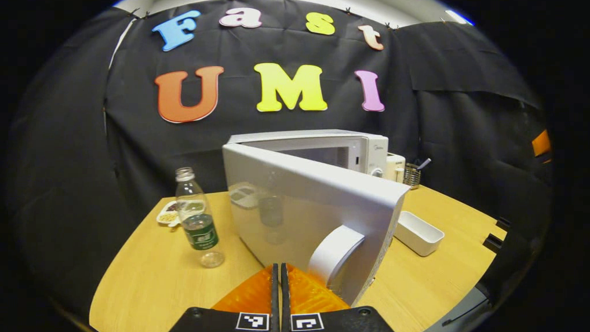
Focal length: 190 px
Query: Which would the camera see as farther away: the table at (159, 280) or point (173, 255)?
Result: point (173, 255)
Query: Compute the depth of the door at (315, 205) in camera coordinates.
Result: 14.7 centimeters
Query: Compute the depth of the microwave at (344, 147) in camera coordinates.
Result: 45.2 centimeters
